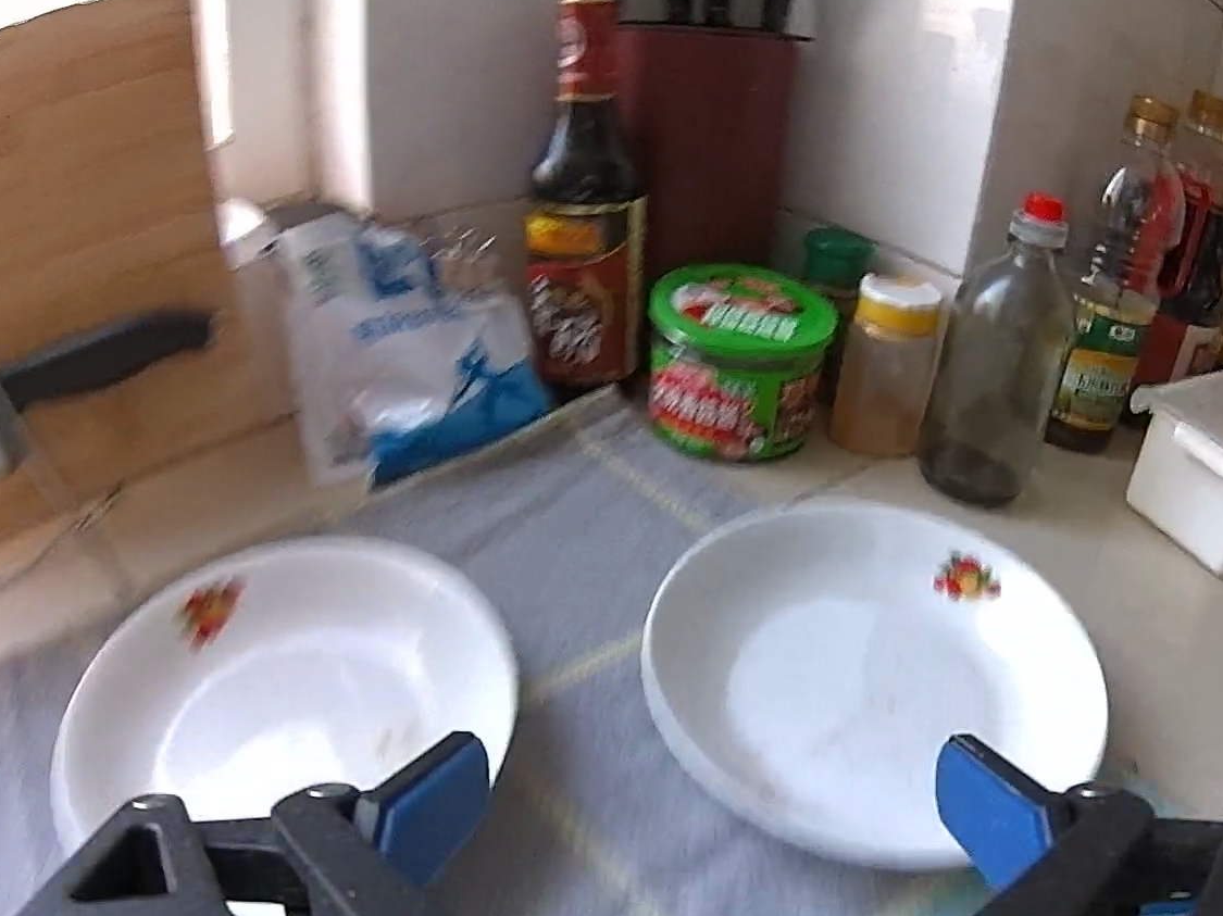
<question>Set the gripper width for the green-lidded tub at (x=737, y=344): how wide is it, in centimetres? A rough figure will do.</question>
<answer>about 9 cm</answer>
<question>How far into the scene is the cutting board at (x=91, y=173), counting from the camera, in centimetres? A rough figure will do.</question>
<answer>about 27 cm</answer>
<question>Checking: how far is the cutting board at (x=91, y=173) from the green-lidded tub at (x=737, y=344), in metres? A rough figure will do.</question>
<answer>about 0.34 m</answer>
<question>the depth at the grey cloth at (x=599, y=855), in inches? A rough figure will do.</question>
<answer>about 10 in</answer>
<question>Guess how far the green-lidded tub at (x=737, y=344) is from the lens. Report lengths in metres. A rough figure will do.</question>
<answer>about 0.40 m</answer>
